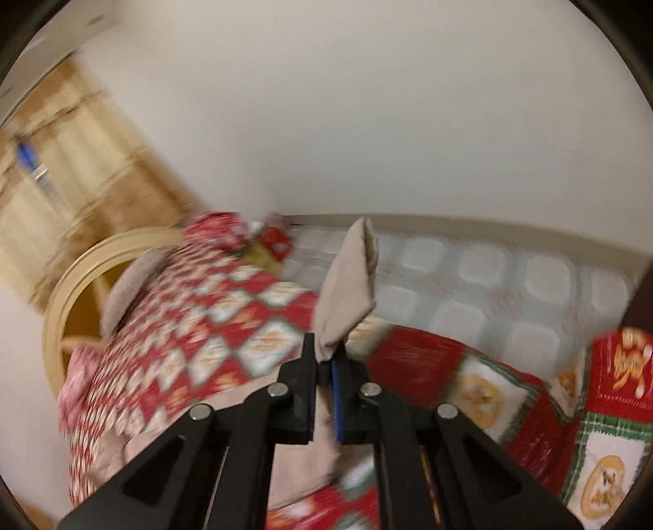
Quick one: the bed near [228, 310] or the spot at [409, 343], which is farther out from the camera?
bed near [228, 310]
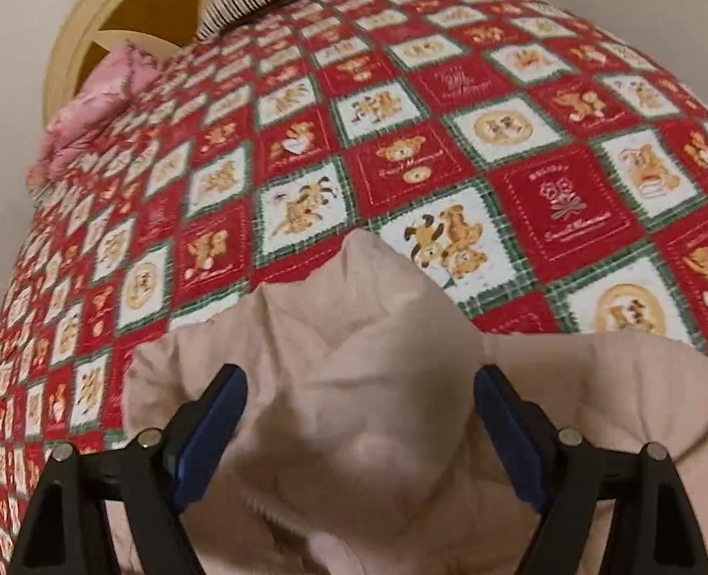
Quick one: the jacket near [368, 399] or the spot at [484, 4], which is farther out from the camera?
spot at [484, 4]
